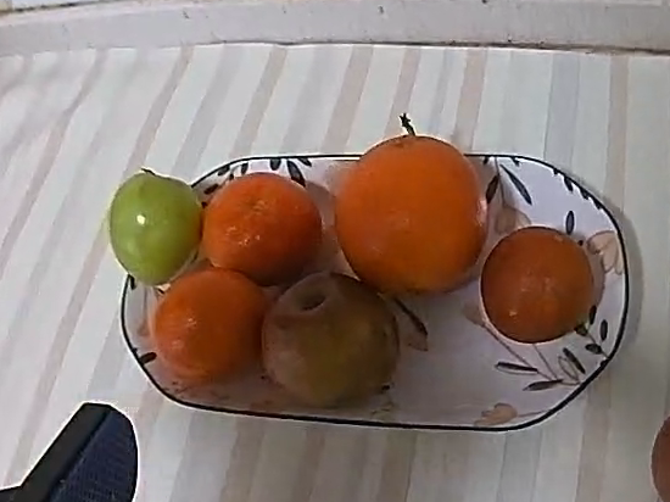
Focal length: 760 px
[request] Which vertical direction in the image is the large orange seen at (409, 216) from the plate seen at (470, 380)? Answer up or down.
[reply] up
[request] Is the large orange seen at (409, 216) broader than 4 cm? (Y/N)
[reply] Y.
